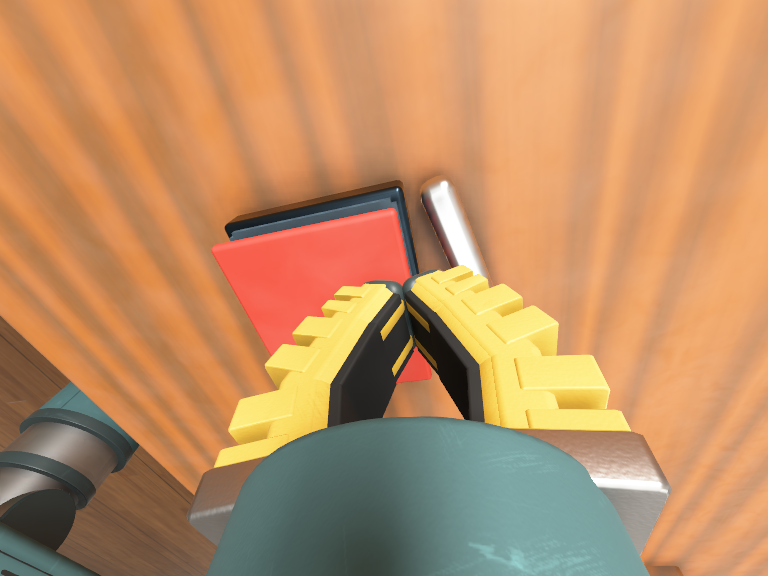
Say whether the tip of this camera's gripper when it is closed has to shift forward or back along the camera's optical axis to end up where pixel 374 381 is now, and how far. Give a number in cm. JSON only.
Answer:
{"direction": "back", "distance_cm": 2.1}

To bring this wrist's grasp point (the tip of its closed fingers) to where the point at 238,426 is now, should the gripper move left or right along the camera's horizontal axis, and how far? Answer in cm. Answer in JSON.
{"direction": "left", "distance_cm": 4.3}

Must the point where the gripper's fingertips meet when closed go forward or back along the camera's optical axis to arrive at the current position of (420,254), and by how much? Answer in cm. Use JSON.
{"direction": "forward", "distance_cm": 10.9}

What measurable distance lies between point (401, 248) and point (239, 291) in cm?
10.6

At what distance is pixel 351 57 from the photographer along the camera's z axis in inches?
6.59

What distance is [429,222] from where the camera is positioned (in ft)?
0.700

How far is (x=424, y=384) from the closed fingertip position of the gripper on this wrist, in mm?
201

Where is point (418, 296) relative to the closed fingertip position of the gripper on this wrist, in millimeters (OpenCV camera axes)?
(2, -11, -12)

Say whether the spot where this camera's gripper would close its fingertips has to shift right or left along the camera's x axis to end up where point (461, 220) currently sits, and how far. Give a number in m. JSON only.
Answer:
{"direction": "right", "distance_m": 0.038}

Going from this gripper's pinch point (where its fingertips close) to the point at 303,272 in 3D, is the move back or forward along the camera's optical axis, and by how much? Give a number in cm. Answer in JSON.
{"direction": "forward", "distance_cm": 6.8}

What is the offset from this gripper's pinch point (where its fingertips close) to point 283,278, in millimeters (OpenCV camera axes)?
(-70, -19, 71)

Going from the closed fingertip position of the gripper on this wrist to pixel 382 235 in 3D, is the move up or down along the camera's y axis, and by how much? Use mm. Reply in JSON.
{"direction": "up", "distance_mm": 42}

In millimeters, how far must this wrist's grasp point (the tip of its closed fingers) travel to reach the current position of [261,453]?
67

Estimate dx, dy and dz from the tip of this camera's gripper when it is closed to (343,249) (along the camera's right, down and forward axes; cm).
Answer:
(-3.2, -3.5, 5.8)

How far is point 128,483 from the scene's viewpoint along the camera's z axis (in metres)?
2.068

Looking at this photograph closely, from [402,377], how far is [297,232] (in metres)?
0.126

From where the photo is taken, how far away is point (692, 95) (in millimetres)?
166

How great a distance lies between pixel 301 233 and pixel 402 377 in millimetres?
125

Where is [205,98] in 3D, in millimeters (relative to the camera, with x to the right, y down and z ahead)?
(-105, -111, 182)

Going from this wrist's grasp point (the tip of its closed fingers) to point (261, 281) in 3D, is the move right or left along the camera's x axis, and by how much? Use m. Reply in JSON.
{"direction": "left", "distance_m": 0.085}
